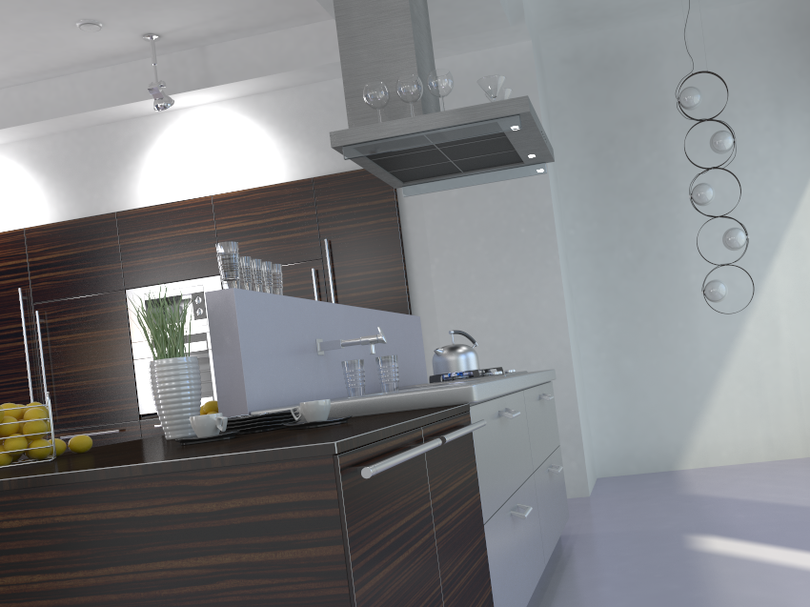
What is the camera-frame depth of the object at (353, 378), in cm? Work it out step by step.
Edge pixels: (352, 359), (356, 397)
Physical span across the line of sight ≈ 12.0 cm
Apparent span = √((356 − 352)² + (397 − 359)²) = 38 px
Focal length ≈ 850 px
Depth = focal length × physical span / apparent span = 850 × 12.0 / 38 = 268.4 cm
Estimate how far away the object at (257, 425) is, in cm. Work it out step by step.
Edge pixels: (226, 427), (296, 422)
Physical span across the line of sight ≈ 19.7 cm
Apparent span = √((296 − 226)² + (427 − 422)²) = 70 px
Depth = focal length × physical span / apparent span = 850 × 19.7 / 70 = 239.2 cm
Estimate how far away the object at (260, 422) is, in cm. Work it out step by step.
Edge pixels: (226, 426), (296, 421)
Physical span across the line of sight ≈ 19.8 cm
Apparent span = √((296 − 226)² + (426 − 421)²) = 70 px
Depth = focal length × physical span / apparent span = 850 × 19.8 / 70 = 240.4 cm
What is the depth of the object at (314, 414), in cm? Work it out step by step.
Edge pixels: (283, 425), (345, 417)
Physical span across the line of sight ≈ 16.2 cm
Apparent span = √((345 − 283)² + (425 − 417)²) = 63 px
Depth = focal length × physical span / apparent span = 850 × 16.2 / 63 = 218.6 cm
